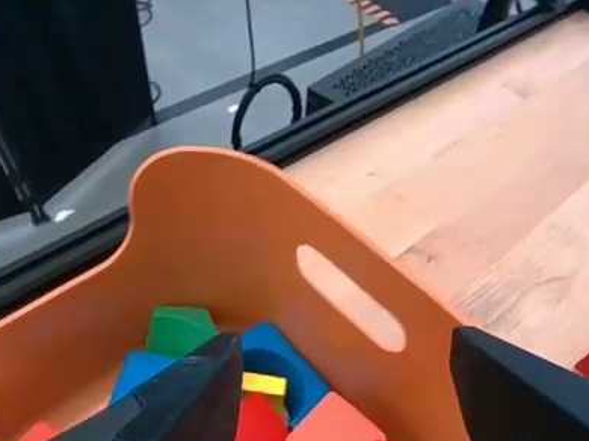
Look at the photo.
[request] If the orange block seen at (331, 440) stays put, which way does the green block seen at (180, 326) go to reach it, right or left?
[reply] Right.
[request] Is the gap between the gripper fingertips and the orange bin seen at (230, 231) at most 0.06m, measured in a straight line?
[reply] No.
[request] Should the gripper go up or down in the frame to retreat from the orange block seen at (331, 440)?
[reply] Up.
